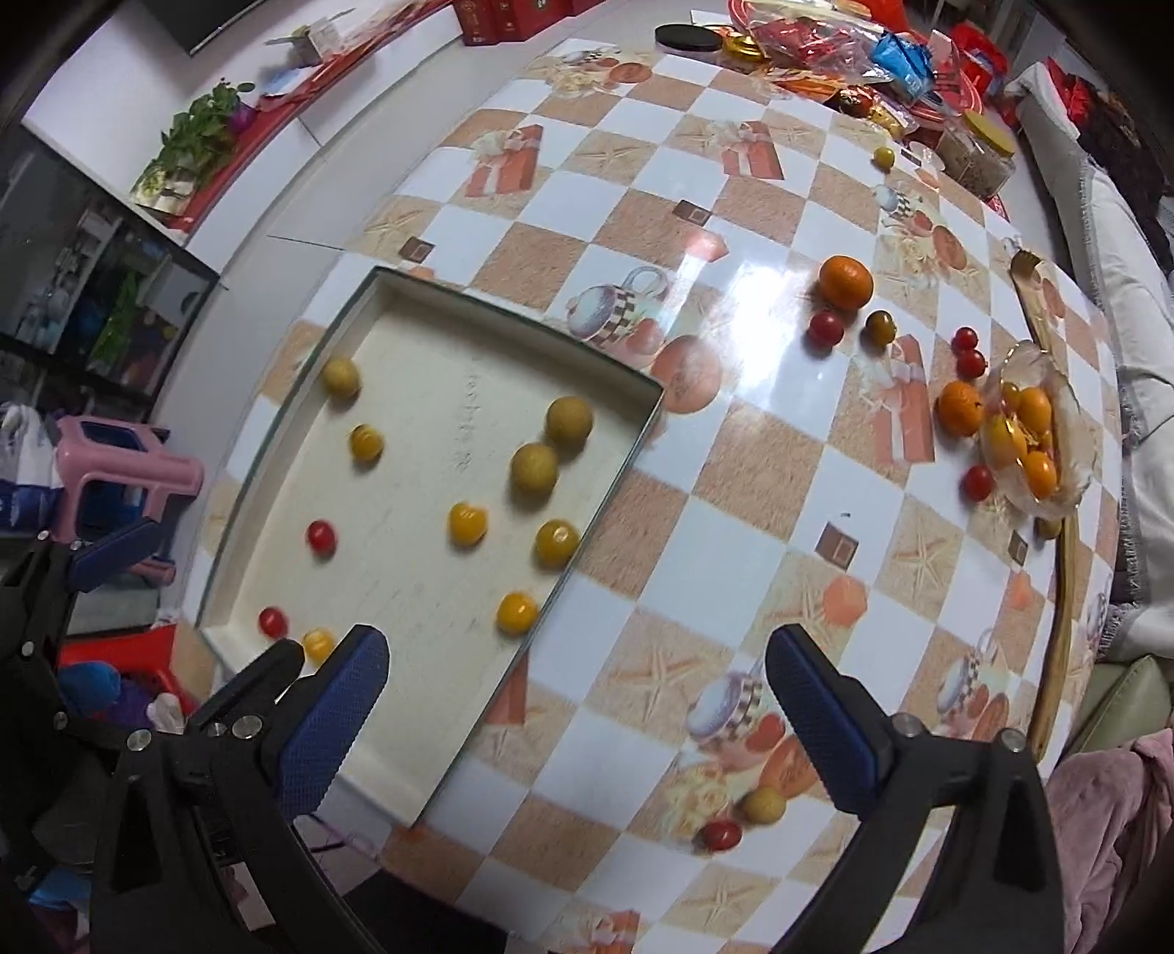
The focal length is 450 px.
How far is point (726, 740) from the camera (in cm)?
22.3
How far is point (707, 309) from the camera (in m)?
0.26
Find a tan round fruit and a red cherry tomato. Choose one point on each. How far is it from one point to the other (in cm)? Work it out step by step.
Tan round fruit: at (536, 461), depth ≈ 22.8 cm
Red cherry tomato: at (825, 329), depth ≈ 23.3 cm
Offset across the image ≈ 19.3 cm
Depth offset = 23.3 - 22.8 = 0.5 cm
Total distance = √(offset across the image² + depth offset²) = √(19.3² + 0.5²) = 19.3 cm
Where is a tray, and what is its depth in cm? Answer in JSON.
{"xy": [462, 379], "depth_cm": 26.4}
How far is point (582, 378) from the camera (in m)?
0.26
